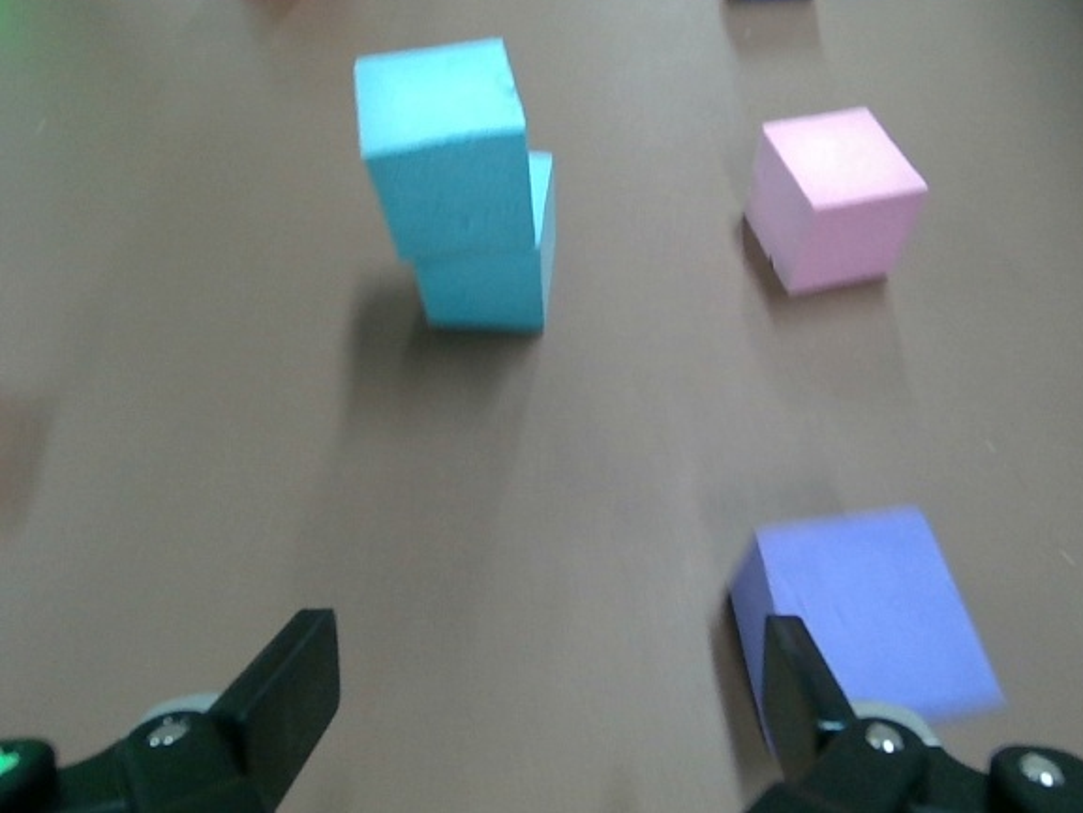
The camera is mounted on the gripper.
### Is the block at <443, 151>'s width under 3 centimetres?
No.

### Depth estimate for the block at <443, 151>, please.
26.8 centimetres or so.

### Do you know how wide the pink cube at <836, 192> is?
Looks like 9.2 centimetres.

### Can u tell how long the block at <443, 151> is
Best guess, 8.3 centimetres.

